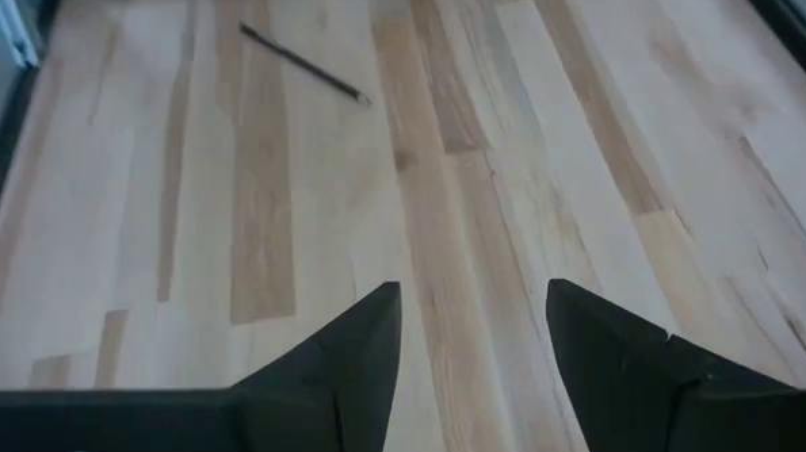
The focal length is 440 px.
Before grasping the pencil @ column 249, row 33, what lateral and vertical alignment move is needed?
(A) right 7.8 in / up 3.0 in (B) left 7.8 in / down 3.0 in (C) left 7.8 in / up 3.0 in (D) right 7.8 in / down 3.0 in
(C) left 7.8 in / up 3.0 in
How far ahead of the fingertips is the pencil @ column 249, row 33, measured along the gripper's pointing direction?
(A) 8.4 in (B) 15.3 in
(B) 15.3 in
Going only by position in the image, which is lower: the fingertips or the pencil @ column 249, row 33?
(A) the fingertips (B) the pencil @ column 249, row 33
(A) the fingertips
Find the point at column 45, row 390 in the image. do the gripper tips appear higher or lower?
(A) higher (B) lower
(A) higher
